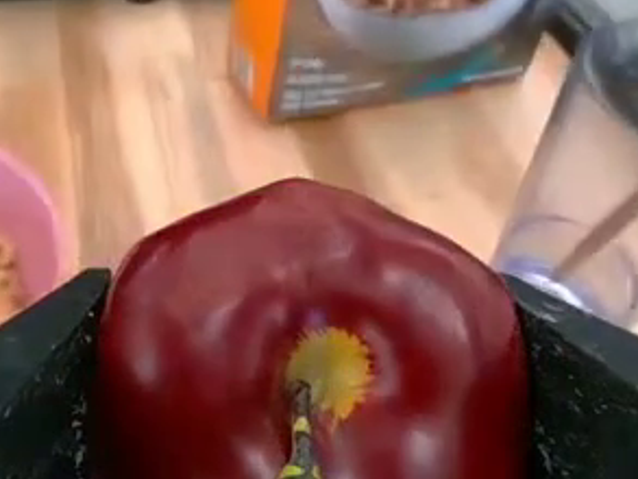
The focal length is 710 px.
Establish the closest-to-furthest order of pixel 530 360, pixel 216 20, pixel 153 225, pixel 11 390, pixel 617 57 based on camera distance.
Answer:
pixel 11 390 → pixel 530 360 → pixel 617 57 → pixel 153 225 → pixel 216 20

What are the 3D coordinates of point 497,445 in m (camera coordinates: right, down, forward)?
(0.019, 0.022, 0.082)

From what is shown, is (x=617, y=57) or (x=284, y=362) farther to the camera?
(x=617, y=57)

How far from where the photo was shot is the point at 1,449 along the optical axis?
63 millimetres

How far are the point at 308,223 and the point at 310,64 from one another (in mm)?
318

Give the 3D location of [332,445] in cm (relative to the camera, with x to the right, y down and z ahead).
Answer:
(0.1, 2.1, 7.6)

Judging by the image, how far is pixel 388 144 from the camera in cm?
42.3

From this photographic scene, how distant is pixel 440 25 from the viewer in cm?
41.0

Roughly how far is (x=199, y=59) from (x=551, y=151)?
23.5cm

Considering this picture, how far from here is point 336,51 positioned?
39.1 centimetres

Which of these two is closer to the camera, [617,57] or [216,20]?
[617,57]

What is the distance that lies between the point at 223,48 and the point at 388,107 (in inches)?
4.51

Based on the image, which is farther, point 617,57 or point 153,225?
point 153,225

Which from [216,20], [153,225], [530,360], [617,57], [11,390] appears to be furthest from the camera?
[216,20]

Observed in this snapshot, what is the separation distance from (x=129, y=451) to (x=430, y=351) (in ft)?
0.114

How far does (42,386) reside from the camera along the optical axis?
7.2cm

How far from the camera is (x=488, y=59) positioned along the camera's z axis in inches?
17.81

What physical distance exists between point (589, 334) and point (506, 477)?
0.064 ft

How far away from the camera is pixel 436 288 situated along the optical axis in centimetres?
8.2

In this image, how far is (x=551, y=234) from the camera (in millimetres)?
316

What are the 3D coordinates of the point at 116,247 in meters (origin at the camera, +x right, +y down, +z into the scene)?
(-0.100, 0.004, 0.341)

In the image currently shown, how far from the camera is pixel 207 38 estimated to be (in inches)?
18.09
